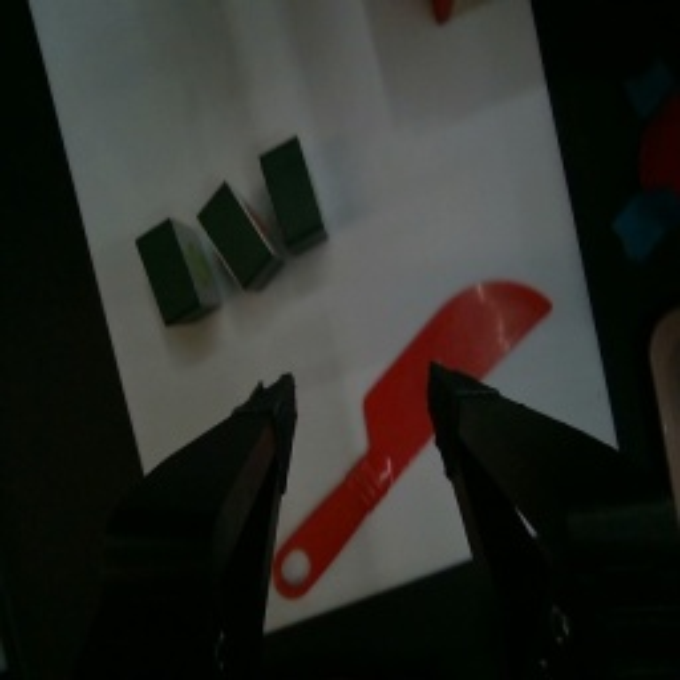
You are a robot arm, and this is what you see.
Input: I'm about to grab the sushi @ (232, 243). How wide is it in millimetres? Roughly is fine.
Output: 21 mm
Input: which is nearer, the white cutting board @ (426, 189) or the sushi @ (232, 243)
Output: the sushi
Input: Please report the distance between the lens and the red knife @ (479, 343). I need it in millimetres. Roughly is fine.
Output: 236 mm
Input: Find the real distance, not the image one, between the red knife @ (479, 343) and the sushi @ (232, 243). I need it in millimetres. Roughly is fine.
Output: 141 mm
